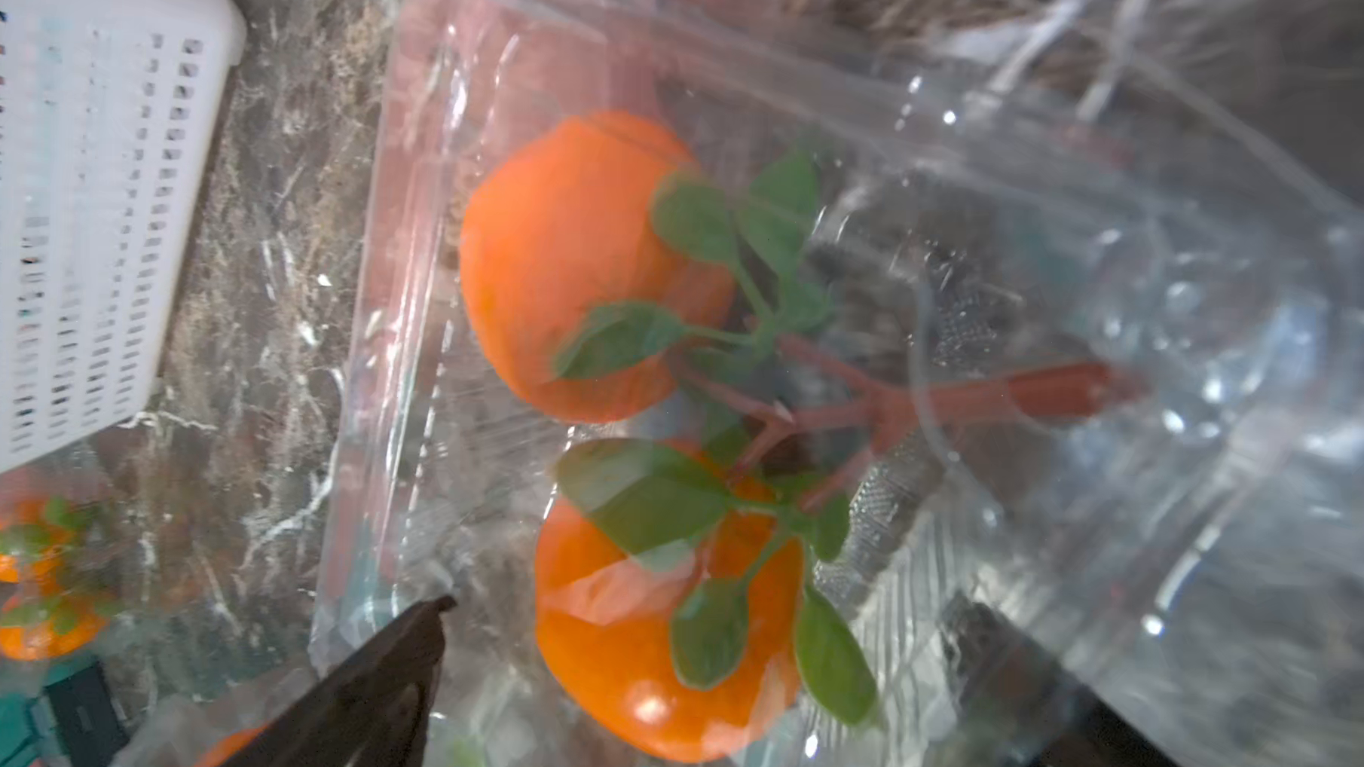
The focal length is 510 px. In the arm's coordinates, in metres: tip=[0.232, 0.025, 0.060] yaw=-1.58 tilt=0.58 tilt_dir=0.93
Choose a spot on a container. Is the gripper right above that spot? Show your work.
Container: at (995, 294)
Spot straight below the gripper: (788, 506)
Error right in the image ≈ 0.045 m
Error up in the image ≈ 0.057 m
Image right, in the arm's axes = (cos(yaw), sin(yaw)) = (cos(-1.58), sin(-1.58)) = (-0.009, -1.000)
Image up, in the arm's axes = (-sin(yaw), cos(yaw)) = (1.000, -0.009)
Move = error right * image right + error up * image up = 0.045 * (-0.009, -1.000) + 0.057 * (1.000, -0.009) = (0.057, -0.046) m
New position = tip + move = (0.232, 0.025) + (0.057, -0.046) = (0.289, -0.021) m
Length of the move = sqrt(0.057^2 + (-0.046)^2) = 0.073 m
Lined up (within 0.02 m)? 0.073 >= 0.02, so no
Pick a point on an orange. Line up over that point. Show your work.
Orange: at (713, 718)
Spot straight below the gripper: (788, 506)
Error right in the image ≈ 0.003 m
Error up in the image ≈ -0.017 m
Image right, in the arm's axes = (cos(yaw), sin(yaw)) = (cos(-1.58), sin(-1.58)) = (-0.009, -1.000)
Image up, in the arm's axes = (-sin(yaw), cos(yaw)) = (1.000, -0.009)
Move = error right * image right + error up * image up = 0.003 * (-0.009, -1.000) + (-0.017) * (1.000, -0.009) = (-0.017, -0.003) m
New position = tip + move = (0.232, 0.025) + (-0.017, -0.003) = (0.215, 0.022) m
Length of the move = sqrt((-0.017)^2 + (-0.003)^2) = 0.017 m
Lined up before moving (within 0.02 m)? 0.017 < 0.02, so yes
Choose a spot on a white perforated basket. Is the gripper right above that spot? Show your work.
White perforated basket: at (110, 28)
Spot straight below the gripper: (788, 506)
Error right in the image ≈ -0.249 m
Error up in the image ≈ 0.145 m
Image right, in the arm's axes = (cos(yaw), sin(yaw)) = (cos(-1.58), sin(-1.58)) = (-0.009, -1.000)
Image up, in the arm's axes = (-sin(yaw), cos(yaw)) = (1.000, -0.009)
Move = error right * image right + error up * image up = -0.249 * (-0.009, -1.000) + 0.145 * (1.000, -0.009) = (0.147, 0.248) m
New position = tip + move = (0.232, 0.025) + (0.147, 0.248) = (0.379, 0.273) m
Length of the move = sqrt(0.147^2 + 0.248^2) = 0.288 m
Lined up (within 0.02 m)? 0.288 >= 0.02, so no
